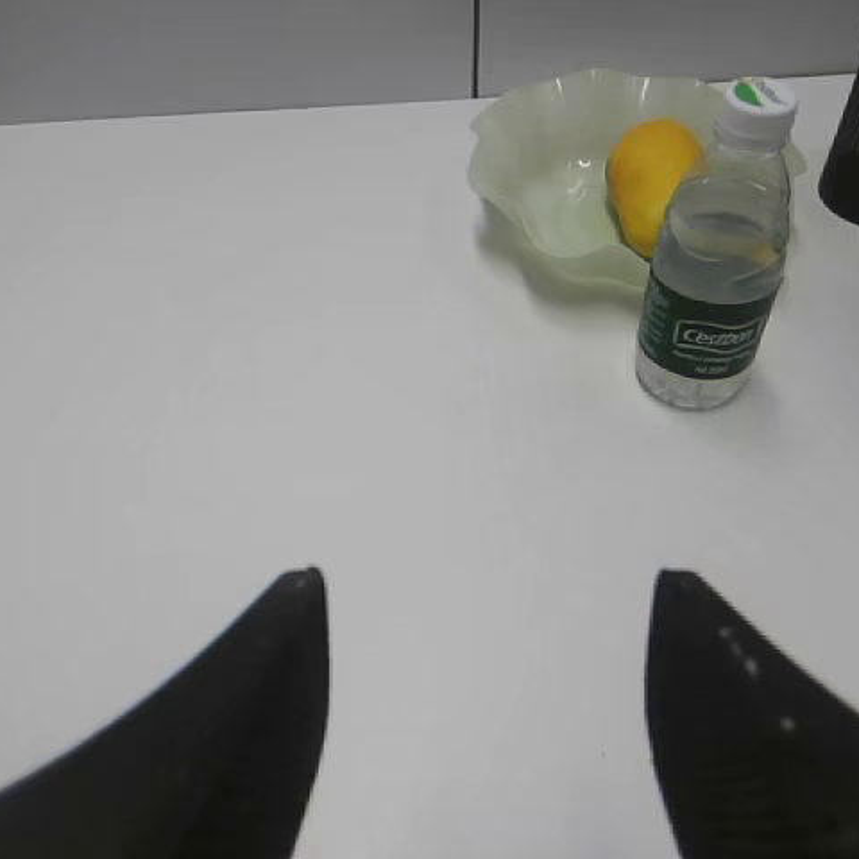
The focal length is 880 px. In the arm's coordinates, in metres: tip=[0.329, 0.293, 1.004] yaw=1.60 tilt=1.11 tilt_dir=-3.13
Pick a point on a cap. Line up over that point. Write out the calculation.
Cap: pixel (757, 117)
Where the gripper would land: below the image
Error right in the image ≈ 0.118 m
Error up in the image ≈ 0.282 m
Image right, in the arm's axes = (cos(yaw), sin(yaw)) = (cos(1.60), sin(1.60)) = (-0.029, 1.000)
Image up, in the arm's axes = (-sin(yaw), cos(yaw)) = (-1.000, -0.029)
Move = error right × image right + error up × image up = 0.118 × (-0.029, 1.000) + 0.282 × (-1.000, -0.029) = (-0.285, 0.110) m
Goal = tip + move = (0.329, 0.293) + (-0.285, 0.110) = (0.044, 0.403) m
Distance to move = √((-0.285)² + 0.110²) = 0.305 m
Lined up before the move (within 0.02 m)? 0.305 ≥ 0.02, so no
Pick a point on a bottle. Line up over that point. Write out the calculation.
Bottle: pixel (718, 260)
Where the gripper would land: below the image
Error right in the image ≈ 0.117 m
Error up in the image ≈ 0.272 m
Image right, in the arm's axes = (cos(yaw), sin(yaw)) = (cos(1.60), sin(1.60)) = (-0.029, 1.000)
Image up, in the arm's axes = (-sin(yaw), cos(yaw)) = (-1.000, -0.029)
Move = error right × image right + error up × image up = 0.117 × (-0.029, 1.000) + 0.272 × (-1.000, -0.029) = (-0.275, 0.109) m
Goal = tip + move = (0.329, 0.293) + (-0.275, 0.109) = (0.054, 0.402) m
Distance to move = √((-0.275)² + 0.109²) = 0.296 m
Lined up before the move (within 0.02 m)? 0.296 ≥ 0.02, so no
